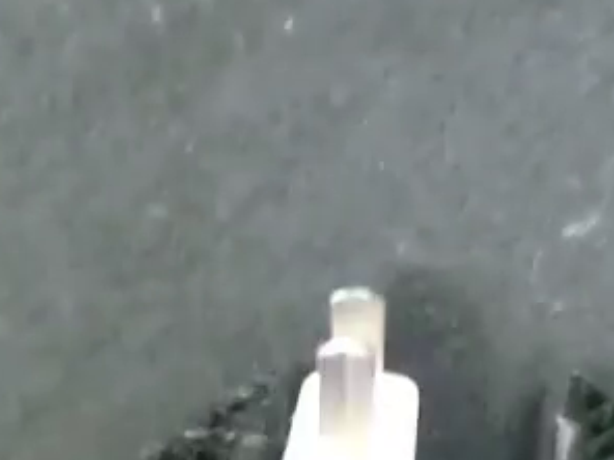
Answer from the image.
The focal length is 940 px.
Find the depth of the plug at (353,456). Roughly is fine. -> 0.11 m.
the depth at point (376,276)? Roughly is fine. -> 0.12 m.
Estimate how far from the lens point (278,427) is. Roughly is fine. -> 0.12 m.
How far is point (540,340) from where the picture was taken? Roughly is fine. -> 0.12 m.
